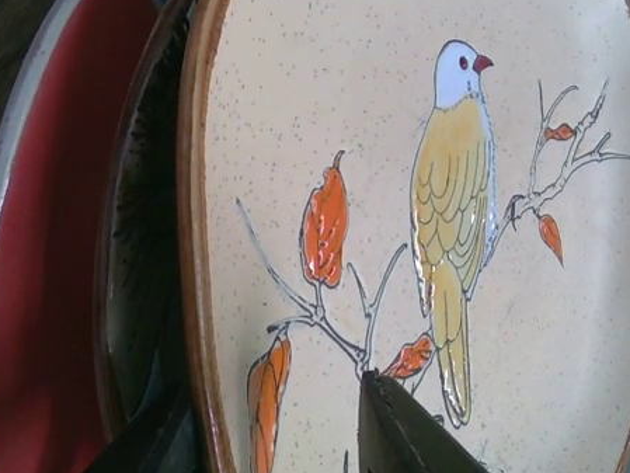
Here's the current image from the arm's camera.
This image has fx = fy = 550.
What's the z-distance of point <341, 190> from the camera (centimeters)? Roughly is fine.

12 cm.

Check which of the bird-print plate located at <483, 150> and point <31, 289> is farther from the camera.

The bird-print plate located at <483, 150>.

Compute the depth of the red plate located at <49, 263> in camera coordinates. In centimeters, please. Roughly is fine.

8 cm.

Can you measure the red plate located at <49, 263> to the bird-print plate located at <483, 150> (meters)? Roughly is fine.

0.12 m.

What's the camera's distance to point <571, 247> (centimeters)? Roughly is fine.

20 cm.

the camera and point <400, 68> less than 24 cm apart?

Yep.

